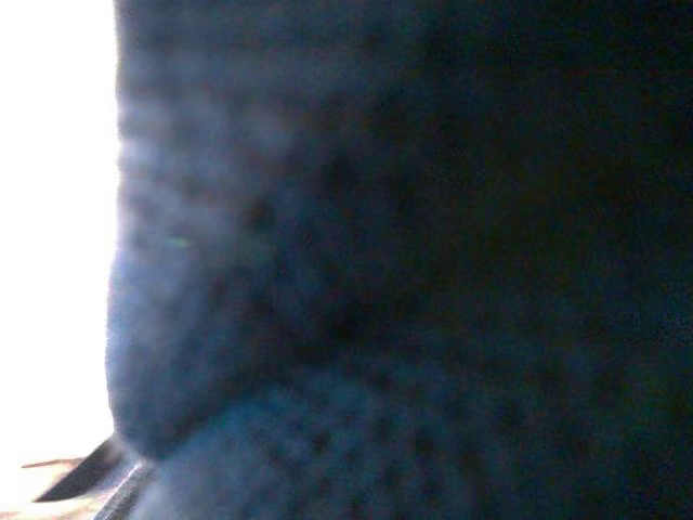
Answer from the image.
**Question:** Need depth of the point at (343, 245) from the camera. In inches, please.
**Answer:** 2.4 in.

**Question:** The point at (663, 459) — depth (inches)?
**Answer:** 2.1 in.

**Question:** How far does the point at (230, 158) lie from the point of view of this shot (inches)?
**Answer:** 2.5 in.

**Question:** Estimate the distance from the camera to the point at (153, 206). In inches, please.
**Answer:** 2.8 in.

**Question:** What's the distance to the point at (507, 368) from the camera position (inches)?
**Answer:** 2.5 in.

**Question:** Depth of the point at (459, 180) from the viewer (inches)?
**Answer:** 2.4 in.

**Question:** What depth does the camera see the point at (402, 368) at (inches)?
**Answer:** 2.7 in.

